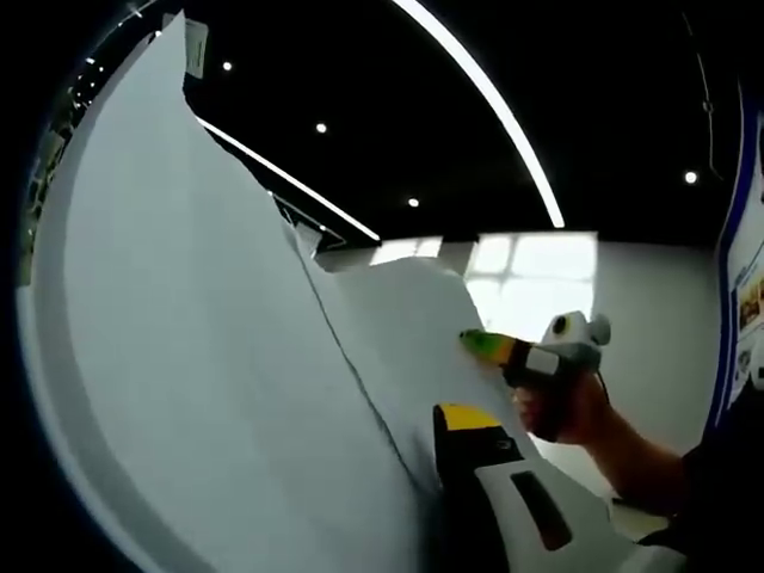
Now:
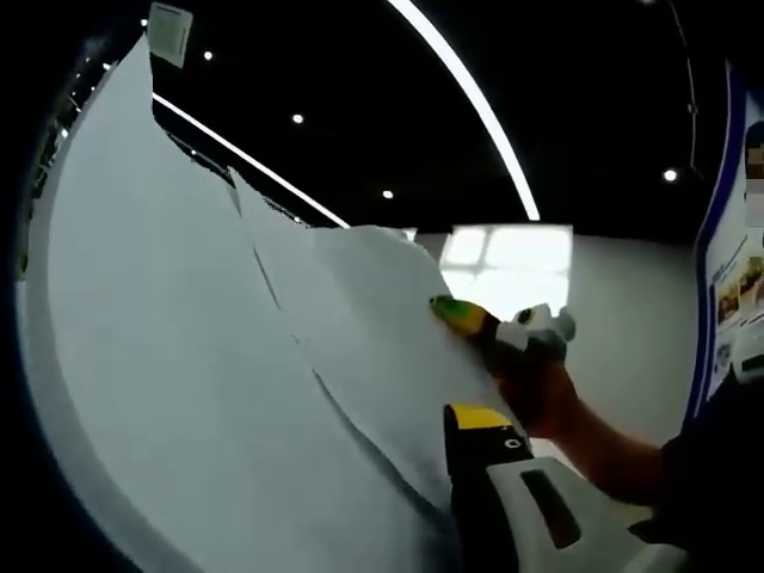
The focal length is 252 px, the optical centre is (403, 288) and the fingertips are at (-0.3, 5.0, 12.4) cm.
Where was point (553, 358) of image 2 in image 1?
[586, 367]
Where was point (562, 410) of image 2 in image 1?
[593, 417]
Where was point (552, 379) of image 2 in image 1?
[584, 388]
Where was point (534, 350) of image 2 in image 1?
[565, 367]
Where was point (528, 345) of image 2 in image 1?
[558, 366]
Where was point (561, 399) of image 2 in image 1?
[592, 406]
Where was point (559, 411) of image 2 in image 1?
[592, 416]
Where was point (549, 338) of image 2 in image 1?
[579, 354]
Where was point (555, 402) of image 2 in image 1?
[585, 410]
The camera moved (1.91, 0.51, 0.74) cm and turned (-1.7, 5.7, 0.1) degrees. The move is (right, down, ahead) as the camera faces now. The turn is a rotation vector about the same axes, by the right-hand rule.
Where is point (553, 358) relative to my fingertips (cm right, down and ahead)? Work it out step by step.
Same point in image 1: (586, 367)
Lens distortion: too large to triangulate
Depth ~ 19.7 cm
Right of the camera ~ 13.9 cm
Down from the camera ~ 6.5 cm
Offset = (right, down, depth) - fingertips = (13.9, 6.5, 19.7) - (-0.3, 5.0, 12.4) = (14.2, 1.5, 7.3) cm
Between the fingers? no
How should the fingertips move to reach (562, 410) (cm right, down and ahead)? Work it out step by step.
Same point in image 1: (593, 417)
Lens distortion: too large to triangulate
Depth ~ 19.7 cm
Right of the camera ~ 16.3 cm
Down from the camera ~ 12.4 cm
Offset = (right, down, depth) - fingertips = (16.3, 12.4, 19.7) - (-0.3, 5.0, 12.4) = (16.6, 7.4, 7.3) cm
Between the fingers? no
